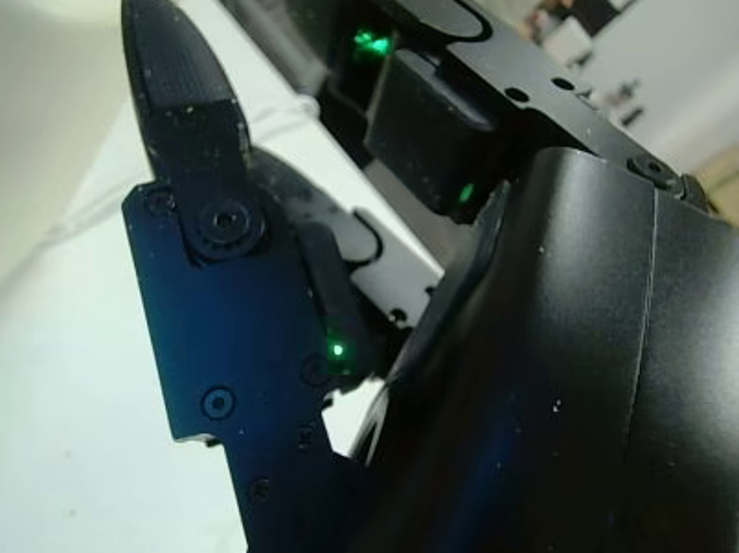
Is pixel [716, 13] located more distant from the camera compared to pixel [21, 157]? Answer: Yes.
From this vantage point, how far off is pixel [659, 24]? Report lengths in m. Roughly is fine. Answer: 3.1 meters.
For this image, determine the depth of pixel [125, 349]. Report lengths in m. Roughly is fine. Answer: 0.3 meters.
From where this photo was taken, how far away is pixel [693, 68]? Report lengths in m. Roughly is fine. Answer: 3.2 meters.
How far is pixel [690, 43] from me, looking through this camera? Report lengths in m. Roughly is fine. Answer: 3.1 meters.
